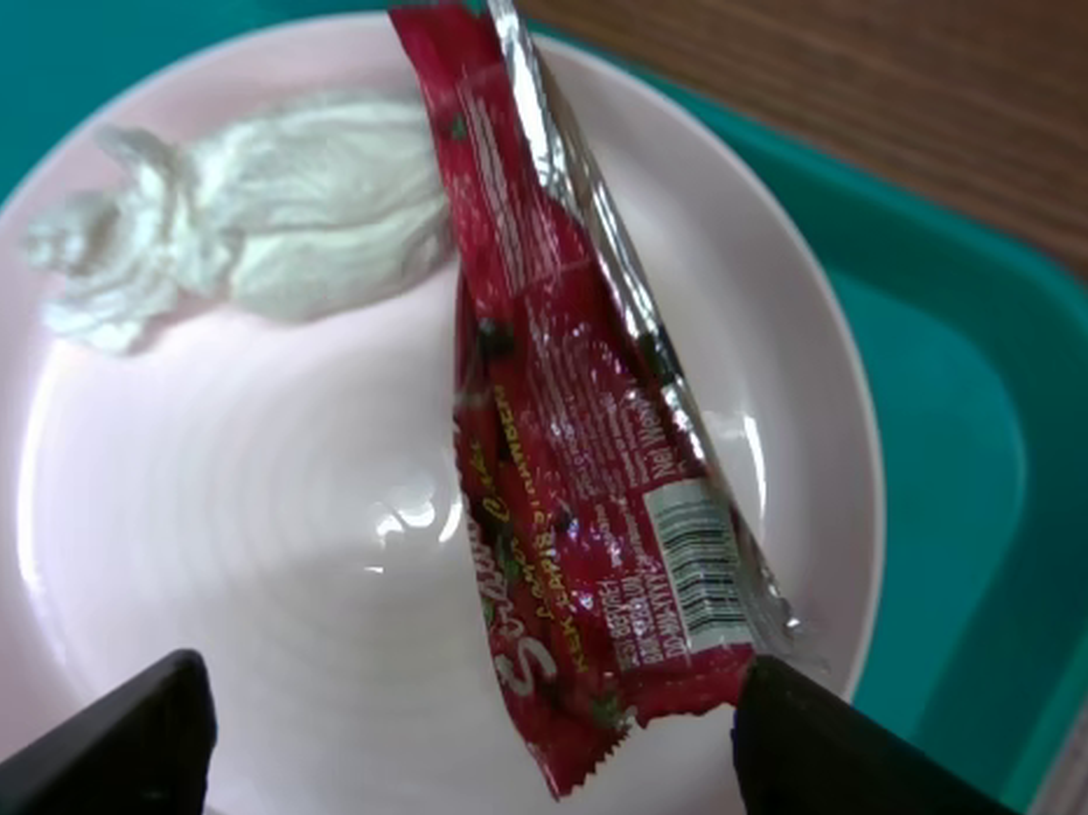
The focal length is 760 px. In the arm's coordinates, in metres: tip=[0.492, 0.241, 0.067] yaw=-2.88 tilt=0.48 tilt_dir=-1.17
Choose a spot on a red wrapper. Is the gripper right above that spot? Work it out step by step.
Red wrapper: at (559, 514)
Spot straight below the gripper: (487, 618)
Offset right in the image ≈ 0.013 m
Offset up in the image ≈ 0.019 m
Image right, in the arm's axes = (cos(yaw), sin(yaw)) = (cos(-2.88), sin(-2.88)) = (-0.966, -0.259)
Image up, in the arm's axes = (-sin(yaw), cos(yaw)) = (0.259, -0.966)
Move = offset right · image right + offset up · image up = 0.013 · (-0.966, -0.259) + 0.019 · (0.259, -0.966) = (-0.008, -0.022) m
Target = tip + move = (0.492, 0.241) + (-0.008, -0.022) = (0.484, 0.219) m
Distance to move = √((-0.008)² + (-0.022)²) = 0.023 m
Lined up (within 0.02 m)? 0.023 ≥ 0.02, so no
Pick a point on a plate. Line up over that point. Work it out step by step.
Plate: at (199, 610)
Spot straight below the gripper: (487, 618)
Offset right in the image ≈ -0.062 m
Offset up in the image ≈ -0.003 m
Image right, in the arm's axes = (cos(yaw), sin(yaw)) = (cos(-2.88), sin(-2.88)) = (-0.966, -0.259)
Image up, in the arm's axes = (-sin(yaw), cos(yaw)) = (0.259, -0.966)
Move = offset right · image right + offset up · image up = -0.062 · (-0.966, -0.259) + (-0.003) · (0.259, -0.966) = (0.059, 0.019) m
Target = tip + move = (0.492, 0.241) + (0.059, 0.019) = (0.551, 0.260) m
Distance to move = √(0.059² + 0.019²) = 0.062 m
Lined up before moving (within 0.02 m)? 0.062 ≥ 0.02, so no
